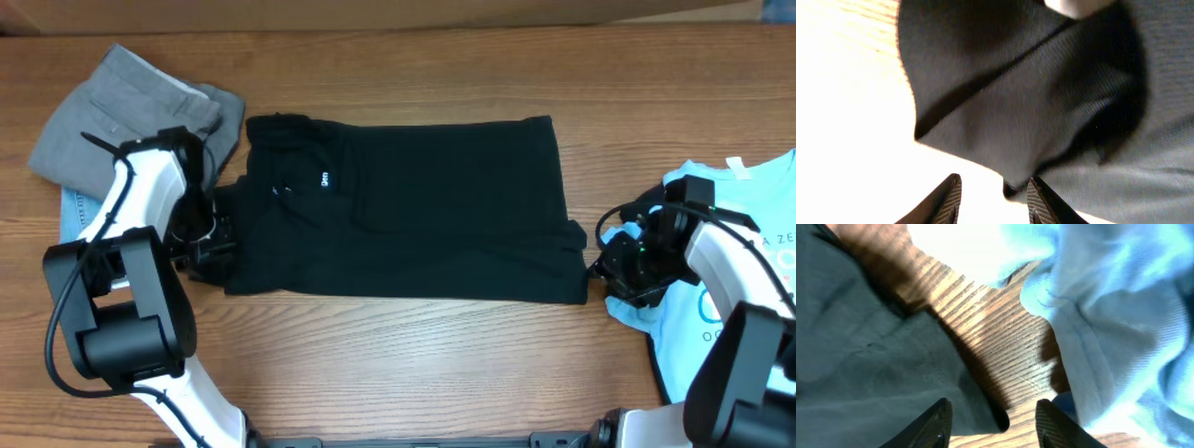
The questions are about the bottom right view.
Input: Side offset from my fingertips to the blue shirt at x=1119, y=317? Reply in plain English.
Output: Measured left/right from the fingertips, the blue shirt at x=1119, y=317 sits 47 mm to the right.
